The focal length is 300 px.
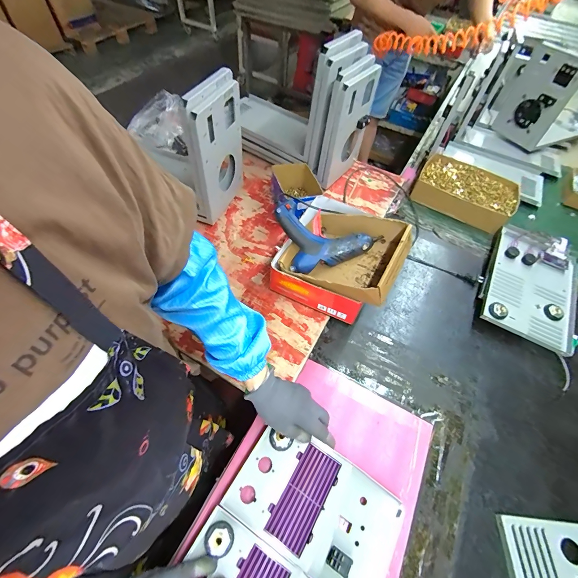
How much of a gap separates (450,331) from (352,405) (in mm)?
292

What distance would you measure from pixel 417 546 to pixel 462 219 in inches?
31.30

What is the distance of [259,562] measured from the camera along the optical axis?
41.2 centimetres

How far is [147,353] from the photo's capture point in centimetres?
25.4

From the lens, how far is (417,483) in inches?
19.31

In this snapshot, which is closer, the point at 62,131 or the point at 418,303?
the point at 62,131

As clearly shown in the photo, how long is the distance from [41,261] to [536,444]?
0.748 m

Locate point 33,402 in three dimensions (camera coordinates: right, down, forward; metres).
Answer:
(-0.149, 0.066, 0.176)

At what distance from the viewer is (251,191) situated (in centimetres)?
88.4

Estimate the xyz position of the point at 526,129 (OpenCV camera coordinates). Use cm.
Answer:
(88.7, -59.7, 112.0)

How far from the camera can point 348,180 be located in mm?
946

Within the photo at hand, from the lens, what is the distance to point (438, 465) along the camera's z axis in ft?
1.676

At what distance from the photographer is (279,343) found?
600 mm

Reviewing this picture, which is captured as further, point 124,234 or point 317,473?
point 317,473

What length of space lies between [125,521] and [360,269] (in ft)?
1.699

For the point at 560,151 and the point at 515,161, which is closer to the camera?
the point at 515,161

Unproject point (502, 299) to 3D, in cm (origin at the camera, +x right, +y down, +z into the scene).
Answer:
(49.2, 2.5, 69.2)

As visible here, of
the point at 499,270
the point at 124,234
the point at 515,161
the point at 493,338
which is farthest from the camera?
the point at 515,161

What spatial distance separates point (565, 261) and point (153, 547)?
41.19 inches

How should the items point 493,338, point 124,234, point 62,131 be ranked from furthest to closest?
point 493,338
point 124,234
point 62,131

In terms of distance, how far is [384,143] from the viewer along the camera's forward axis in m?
2.378

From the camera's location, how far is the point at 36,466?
0.614 feet

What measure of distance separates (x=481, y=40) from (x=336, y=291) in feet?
5.368
